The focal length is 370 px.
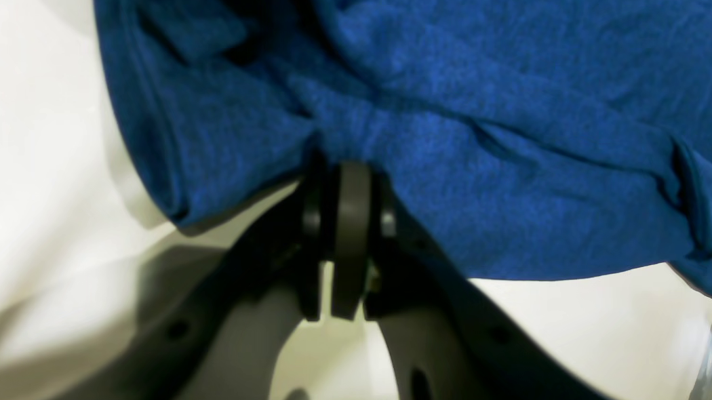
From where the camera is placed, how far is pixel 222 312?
0.064m

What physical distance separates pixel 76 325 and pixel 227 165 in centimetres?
5.5

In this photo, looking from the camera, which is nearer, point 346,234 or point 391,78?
point 346,234

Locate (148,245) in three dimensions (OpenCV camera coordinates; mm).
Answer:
(-56, 12, 98)

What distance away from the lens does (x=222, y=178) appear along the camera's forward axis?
4.02 inches

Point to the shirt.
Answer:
(515,97)

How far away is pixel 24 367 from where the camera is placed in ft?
0.275

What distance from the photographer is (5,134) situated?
0.079 m

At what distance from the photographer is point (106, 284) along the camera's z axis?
9.3cm

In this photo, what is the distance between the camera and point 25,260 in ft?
0.271

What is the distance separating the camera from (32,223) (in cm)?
8.3

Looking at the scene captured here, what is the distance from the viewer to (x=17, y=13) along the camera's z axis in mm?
78

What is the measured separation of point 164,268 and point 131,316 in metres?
0.015

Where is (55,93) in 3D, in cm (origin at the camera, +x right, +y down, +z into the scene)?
(-7.0, -2.5, 8.3)

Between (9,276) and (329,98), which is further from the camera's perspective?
(329,98)
